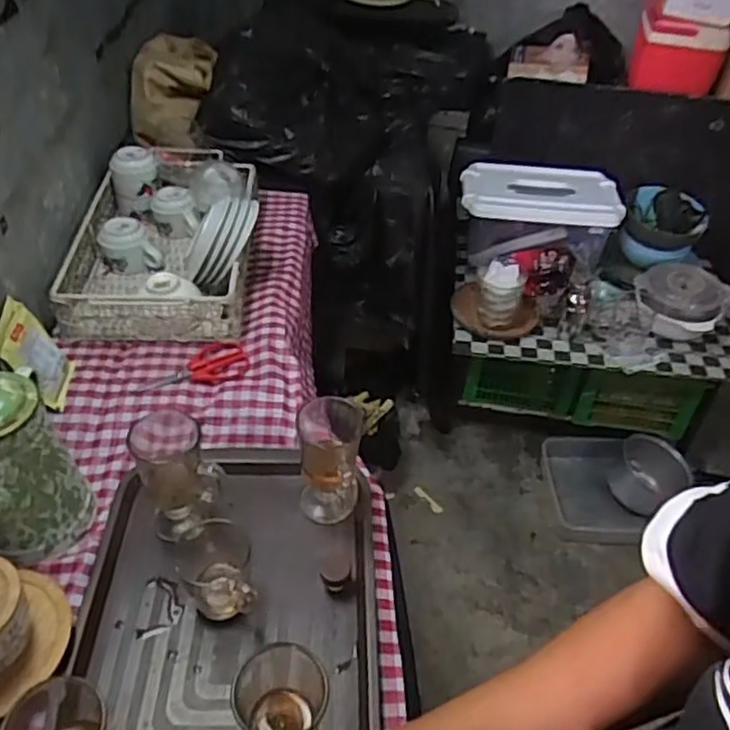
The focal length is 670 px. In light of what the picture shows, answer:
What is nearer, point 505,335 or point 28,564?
point 28,564

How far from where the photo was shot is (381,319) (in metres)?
1.449

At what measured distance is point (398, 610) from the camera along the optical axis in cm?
73.5

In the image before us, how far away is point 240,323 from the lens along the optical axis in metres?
0.967

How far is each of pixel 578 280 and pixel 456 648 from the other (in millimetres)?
850

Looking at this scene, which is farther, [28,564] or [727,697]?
[28,564]

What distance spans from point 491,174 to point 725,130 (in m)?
0.609

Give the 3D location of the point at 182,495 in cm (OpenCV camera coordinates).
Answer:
(-19.9, 14.2, 73.3)

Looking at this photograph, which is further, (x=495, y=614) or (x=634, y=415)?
(x=634, y=415)

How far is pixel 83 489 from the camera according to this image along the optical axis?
758 mm

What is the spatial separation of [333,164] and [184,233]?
342mm

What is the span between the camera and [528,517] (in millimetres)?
1648

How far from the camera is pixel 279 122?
3.978 ft

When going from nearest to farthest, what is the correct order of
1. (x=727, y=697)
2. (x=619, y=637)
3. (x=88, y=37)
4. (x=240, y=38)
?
(x=727, y=697) → (x=619, y=637) → (x=88, y=37) → (x=240, y=38)

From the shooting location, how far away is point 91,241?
1015 millimetres

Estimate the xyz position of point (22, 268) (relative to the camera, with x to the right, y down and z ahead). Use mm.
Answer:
(-442, -125, 867)

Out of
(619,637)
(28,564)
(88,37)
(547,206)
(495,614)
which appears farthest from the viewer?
(547,206)

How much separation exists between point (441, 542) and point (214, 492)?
961 mm

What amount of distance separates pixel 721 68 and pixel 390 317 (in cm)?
108.5

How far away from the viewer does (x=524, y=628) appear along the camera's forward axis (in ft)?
4.689

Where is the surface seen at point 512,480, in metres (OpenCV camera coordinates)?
(0.381, 0.298, 1.730)

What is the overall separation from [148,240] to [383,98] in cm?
79.7

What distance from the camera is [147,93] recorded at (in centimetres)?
120.0
